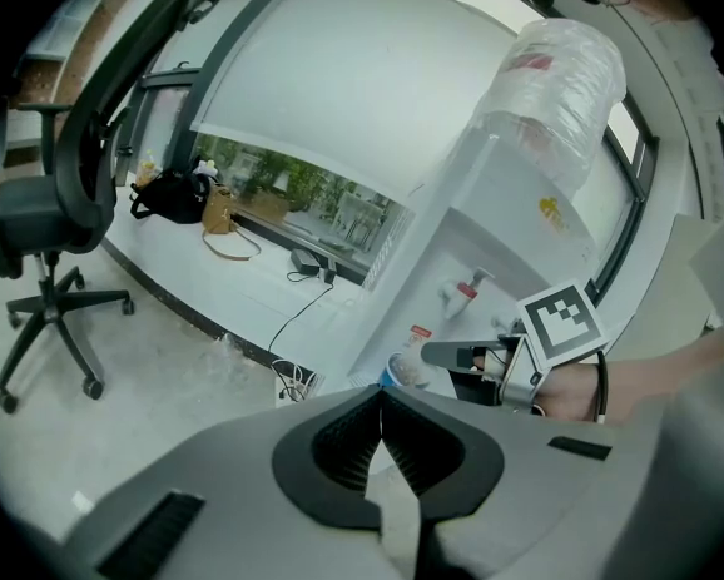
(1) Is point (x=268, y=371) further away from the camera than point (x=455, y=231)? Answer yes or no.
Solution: Yes
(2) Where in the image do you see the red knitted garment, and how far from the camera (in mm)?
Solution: Red knitted garment not visible
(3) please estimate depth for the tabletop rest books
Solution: Tabletop rest books not found
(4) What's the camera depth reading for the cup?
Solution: 274 mm
